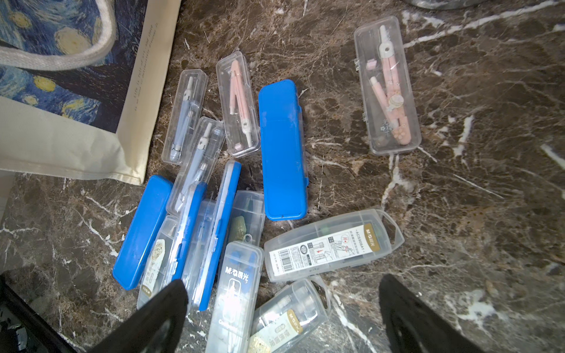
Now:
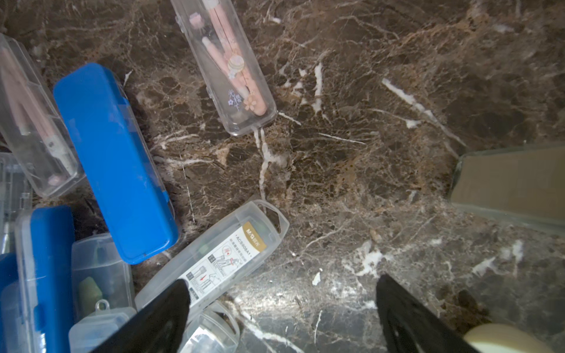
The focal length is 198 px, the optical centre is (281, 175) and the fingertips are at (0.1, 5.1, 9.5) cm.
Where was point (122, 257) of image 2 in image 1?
[266, 212]
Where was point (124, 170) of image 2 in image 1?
[287, 154]
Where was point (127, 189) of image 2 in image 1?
[285, 167]
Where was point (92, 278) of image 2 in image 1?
[243, 217]
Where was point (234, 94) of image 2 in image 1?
[387, 123]
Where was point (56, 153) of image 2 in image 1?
[245, 130]
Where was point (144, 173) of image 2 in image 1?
[300, 160]
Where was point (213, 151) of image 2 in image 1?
[350, 160]
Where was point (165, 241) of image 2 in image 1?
[299, 213]
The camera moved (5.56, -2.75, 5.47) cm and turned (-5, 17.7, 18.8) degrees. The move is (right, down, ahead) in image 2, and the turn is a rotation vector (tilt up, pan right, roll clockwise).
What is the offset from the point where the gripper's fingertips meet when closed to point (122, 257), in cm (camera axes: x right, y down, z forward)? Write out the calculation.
Match in image 1: (266, 212)
Lens distortion: small
With the camera's turn undone = (266, 212) rotated by (5, -17.7, -18.8) degrees = (214, 210)
Disparity in x = 214 - 122 = 92 px
Pixels from centre = 214 - 281 = -67 px
Depth = (focal length × move right - pixels from centre × move ahead) / disparity = (198 × 5.56 - (-67) × 5.47) / 92 = (1100.88 - (-366.49)) / 92 = 1467.37 / 92 = 15.9 cm
Right of the camera ≈ -12.8 cm
Down from the camera ≈ 6.2 cm
Offset = (right, down, depth) - fingertips = (-12.8, 6.2, 15.9) - (0.1, 5.1, 9.5) = (-12.9, 1.1, 6.4) cm
Would the fingertips close on that exact spot? no
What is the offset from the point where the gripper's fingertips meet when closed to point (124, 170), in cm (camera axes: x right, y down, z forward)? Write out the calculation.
Match in image 1: (287, 154)
Lens distortion: small
With the camera's turn undone = (287, 154) rotated by (5, -17.7, -18.8) degrees = (214, 145)
Disparity in x = 214 - 124 = 90 px
Pixels from centre = 214 - 281 = -67 px
Depth = (focal length × move right - pixels from centre × move ahead) / disparity = (198 × 5.56 - (-67) × 5.47) / 90 = (1100.88 - (-366.49)) / 90 = 1467.37 / 90 = 16.3 cm
Right of the camera = (x - centre x) × depth / focal length = (124 - 281) × 16.3 / 198 = -12.9 cm
Down from the camera = (y - centre y) × depth / focal length = (170 - 175) × 16.3 / 198 = -0.4 cm
Offset = (right, down, depth) - fingertips = (-12.9, -0.4, 16.3) - (0.1, 5.1, 9.5) = (-13.0, -5.5, 6.8) cm
Would the fingertips close on that exact spot? no
